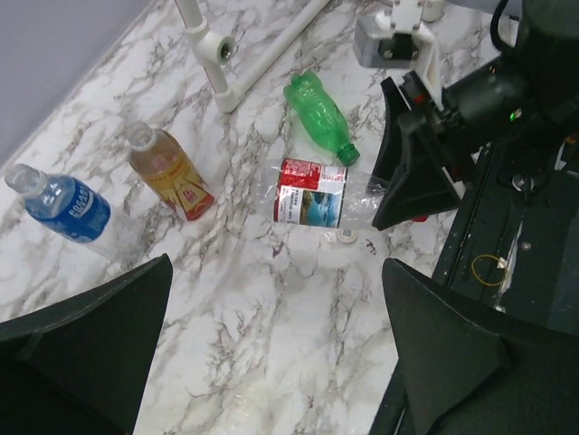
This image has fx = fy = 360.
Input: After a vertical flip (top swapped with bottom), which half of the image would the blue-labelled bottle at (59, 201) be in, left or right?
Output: left
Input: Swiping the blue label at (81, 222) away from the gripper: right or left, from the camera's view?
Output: left
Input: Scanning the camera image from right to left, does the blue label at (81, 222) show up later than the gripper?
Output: yes
